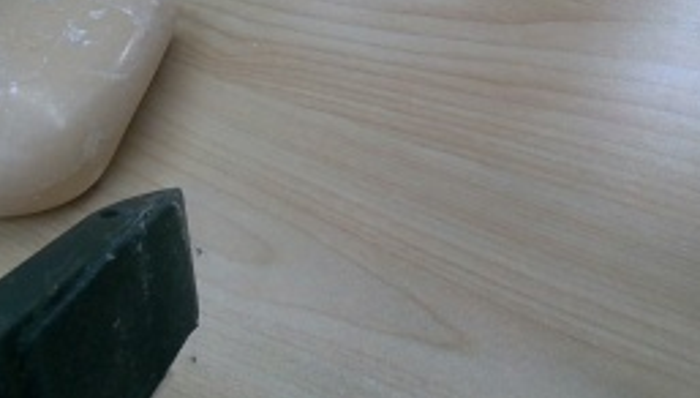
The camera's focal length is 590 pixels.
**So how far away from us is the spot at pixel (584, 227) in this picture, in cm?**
13.7 cm

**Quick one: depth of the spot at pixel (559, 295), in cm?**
12.7 cm

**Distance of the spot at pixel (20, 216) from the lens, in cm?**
15.9 cm

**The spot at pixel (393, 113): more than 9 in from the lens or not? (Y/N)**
N

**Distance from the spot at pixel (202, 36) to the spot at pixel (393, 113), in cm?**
7.4 cm

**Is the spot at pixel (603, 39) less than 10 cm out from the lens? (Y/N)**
N

